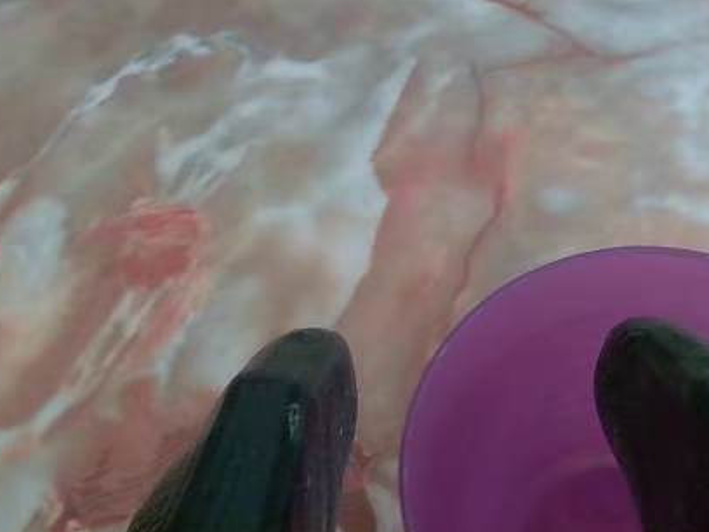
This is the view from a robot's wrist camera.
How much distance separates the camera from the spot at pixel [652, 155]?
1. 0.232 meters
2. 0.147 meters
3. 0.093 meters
1
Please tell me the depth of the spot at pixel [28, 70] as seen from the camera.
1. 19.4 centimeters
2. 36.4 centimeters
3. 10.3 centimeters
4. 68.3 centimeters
2
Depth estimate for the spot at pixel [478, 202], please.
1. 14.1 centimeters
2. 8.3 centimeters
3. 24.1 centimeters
3
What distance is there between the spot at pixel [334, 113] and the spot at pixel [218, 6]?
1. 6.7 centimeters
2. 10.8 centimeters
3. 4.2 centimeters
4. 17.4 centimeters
2
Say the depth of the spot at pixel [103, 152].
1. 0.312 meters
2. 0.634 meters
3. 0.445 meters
1
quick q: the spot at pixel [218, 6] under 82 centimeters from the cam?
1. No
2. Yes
2
